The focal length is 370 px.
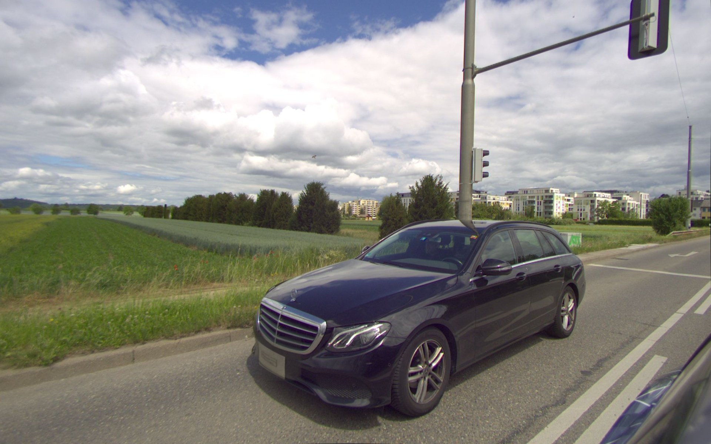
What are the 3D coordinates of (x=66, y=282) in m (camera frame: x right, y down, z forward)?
(-7.51, 1.63, 9.70)

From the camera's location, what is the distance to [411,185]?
89.0ft

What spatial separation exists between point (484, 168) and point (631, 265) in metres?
6.43

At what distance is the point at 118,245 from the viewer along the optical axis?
23159 mm

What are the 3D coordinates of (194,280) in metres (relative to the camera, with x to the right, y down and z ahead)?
(-5.03, 1.96, 11.89)

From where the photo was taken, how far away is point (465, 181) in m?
9.96

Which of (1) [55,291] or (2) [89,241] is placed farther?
(2) [89,241]

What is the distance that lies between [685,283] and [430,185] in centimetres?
1787

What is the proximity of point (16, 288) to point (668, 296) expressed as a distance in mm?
14954

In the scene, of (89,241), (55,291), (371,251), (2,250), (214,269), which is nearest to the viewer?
(371,251)

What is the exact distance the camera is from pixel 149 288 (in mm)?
10806

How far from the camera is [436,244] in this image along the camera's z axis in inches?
191

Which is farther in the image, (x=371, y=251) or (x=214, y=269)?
(x=214, y=269)

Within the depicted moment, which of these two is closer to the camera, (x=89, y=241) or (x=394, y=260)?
(x=394, y=260)

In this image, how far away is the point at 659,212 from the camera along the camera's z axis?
31818 mm

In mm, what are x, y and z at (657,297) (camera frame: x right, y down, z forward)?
(5969, 1484, 7141)

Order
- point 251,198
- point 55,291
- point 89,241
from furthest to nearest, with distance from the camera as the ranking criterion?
point 251,198
point 89,241
point 55,291

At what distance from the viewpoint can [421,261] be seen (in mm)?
5031

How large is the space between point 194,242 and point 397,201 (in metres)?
16.1

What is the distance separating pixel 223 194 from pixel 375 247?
62.3 meters

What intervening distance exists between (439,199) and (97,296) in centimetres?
2075

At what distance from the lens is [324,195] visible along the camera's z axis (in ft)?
125

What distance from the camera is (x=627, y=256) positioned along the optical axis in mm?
14548
